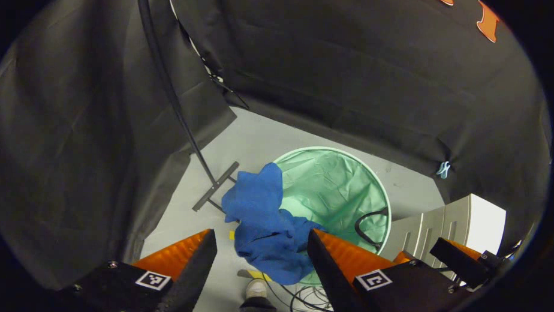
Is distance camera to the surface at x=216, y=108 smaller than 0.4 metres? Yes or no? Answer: no
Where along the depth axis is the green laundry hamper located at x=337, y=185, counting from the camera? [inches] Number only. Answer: 25.0
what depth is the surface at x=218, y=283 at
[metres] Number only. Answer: 0.576
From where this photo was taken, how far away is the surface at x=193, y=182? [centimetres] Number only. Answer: 80.5
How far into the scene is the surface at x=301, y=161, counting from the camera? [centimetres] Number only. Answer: 53.0
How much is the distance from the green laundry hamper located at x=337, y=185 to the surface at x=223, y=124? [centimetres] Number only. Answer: 70.3
